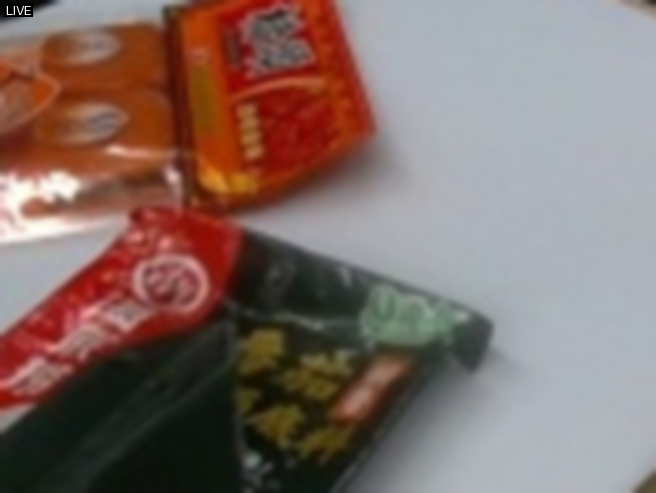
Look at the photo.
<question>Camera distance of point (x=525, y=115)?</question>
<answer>Roughly 52.1cm.</answer>
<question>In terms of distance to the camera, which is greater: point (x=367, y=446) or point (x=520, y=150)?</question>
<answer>Point (x=520, y=150), by depth.</answer>
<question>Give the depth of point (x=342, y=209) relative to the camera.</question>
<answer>I'd estimate 48.2cm.</answer>
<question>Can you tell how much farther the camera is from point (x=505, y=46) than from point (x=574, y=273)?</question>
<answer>That's about 14.4cm.</answer>
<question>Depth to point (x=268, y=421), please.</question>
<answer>Close to 36.4cm.</answer>
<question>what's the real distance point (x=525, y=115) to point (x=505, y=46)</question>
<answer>My estimate is 6.8cm.</answer>
